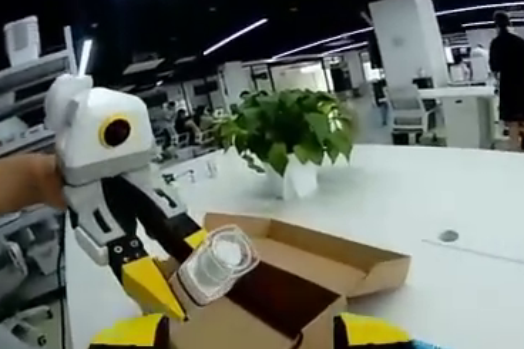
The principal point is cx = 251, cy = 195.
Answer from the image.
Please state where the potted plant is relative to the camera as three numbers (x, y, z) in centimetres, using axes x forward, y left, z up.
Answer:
[71.7, -8.4, 13.4]
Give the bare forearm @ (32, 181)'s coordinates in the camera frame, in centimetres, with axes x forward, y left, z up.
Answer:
[24.1, 21.7, 0.5]
